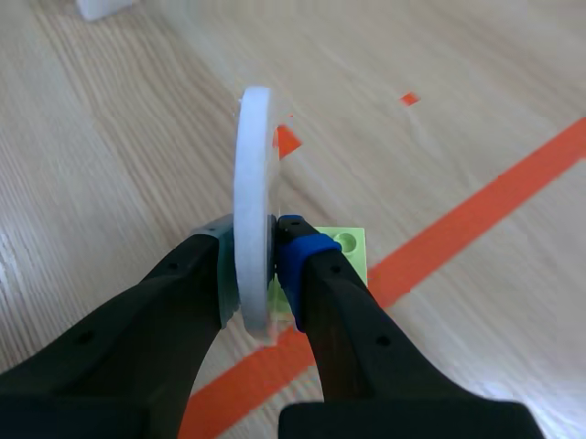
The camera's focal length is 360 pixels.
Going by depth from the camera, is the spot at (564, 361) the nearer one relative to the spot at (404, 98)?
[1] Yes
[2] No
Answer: [1] Yes
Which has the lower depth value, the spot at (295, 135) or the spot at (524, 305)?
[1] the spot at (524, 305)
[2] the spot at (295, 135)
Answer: [1] the spot at (524, 305)
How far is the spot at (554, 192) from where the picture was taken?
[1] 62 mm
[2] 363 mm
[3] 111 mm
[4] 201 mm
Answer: [4] 201 mm
